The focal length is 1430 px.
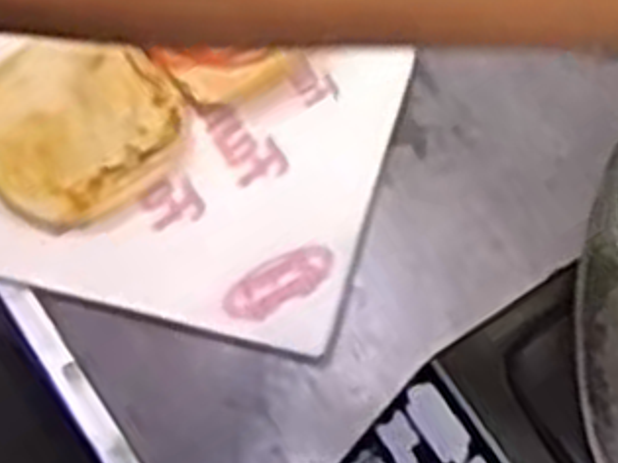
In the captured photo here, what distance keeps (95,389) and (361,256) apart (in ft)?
0.452

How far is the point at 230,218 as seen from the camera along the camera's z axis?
0.691 metres

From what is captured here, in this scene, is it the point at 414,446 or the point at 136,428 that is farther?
the point at 136,428

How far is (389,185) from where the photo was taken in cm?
69.6

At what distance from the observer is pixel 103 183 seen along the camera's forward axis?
0.685 m

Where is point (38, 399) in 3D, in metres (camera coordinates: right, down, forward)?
(-0.217, 0.135, 1.193)

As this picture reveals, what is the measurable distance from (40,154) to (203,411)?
5.61 inches

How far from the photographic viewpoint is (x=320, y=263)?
0.679 metres

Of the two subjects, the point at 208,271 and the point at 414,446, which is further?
the point at 208,271

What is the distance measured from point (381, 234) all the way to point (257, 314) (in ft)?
0.231

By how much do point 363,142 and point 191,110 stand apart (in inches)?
3.31

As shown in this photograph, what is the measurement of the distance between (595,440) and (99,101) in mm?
312

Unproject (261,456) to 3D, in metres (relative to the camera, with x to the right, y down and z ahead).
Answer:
(-0.021, 0.102, 0.663)

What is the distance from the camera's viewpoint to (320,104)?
0.710 metres

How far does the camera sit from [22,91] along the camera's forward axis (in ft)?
2.317

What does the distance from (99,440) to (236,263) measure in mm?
101

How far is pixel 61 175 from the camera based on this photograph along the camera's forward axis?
0.684 metres

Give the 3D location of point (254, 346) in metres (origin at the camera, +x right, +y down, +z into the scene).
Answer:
(-0.025, 0.053, 0.674)

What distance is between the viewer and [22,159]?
688 mm

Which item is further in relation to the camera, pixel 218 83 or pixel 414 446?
pixel 218 83

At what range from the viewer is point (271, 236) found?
0.687 m
